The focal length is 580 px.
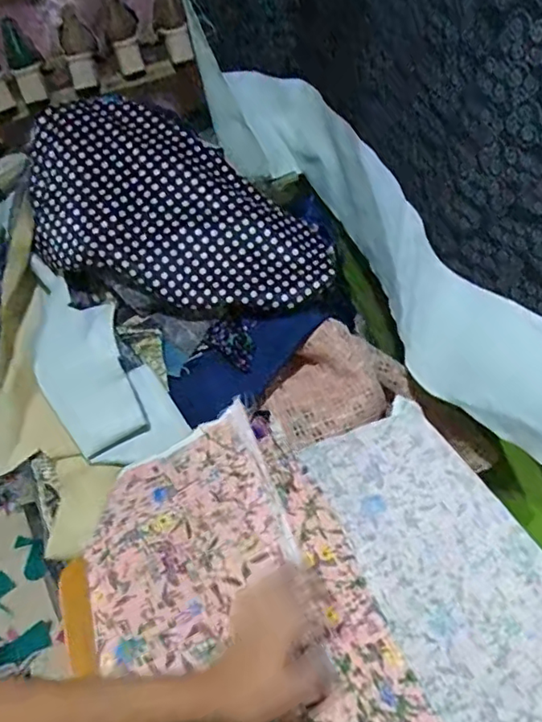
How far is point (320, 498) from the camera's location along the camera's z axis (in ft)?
2.16

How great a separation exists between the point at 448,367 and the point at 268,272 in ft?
1.01

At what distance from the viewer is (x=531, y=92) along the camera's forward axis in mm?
516

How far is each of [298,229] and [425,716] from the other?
2.297 feet

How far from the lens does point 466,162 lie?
24.92 inches

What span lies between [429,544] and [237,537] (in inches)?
8.07

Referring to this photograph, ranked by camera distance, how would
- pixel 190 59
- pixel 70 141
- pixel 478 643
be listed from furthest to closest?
1. pixel 190 59
2. pixel 70 141
3. pixel 478 643

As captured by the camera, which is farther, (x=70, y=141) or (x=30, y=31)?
(x=30, y=31)

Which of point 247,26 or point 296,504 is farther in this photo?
point 247,26

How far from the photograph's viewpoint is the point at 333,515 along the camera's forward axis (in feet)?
2.11

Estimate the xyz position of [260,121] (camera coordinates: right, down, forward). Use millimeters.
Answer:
(-23, -509, 1236)

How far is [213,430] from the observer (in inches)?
29.27

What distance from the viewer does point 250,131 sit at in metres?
1.23

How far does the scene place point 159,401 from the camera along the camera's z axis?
938mm

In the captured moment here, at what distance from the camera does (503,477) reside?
0.95 m

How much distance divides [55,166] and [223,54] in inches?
16.55

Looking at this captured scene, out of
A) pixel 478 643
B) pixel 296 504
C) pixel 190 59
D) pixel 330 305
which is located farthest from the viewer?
pixel 190 59

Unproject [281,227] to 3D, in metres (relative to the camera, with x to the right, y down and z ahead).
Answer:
(0.016, -0.216, 0.943)

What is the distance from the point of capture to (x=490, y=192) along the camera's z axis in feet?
2.00

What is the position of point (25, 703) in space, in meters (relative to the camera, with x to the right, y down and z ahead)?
(-0.173, 0.241, 0.410)

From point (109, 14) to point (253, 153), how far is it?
0.40 metres

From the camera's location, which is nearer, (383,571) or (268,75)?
(383,571)

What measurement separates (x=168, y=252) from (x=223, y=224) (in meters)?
0.10
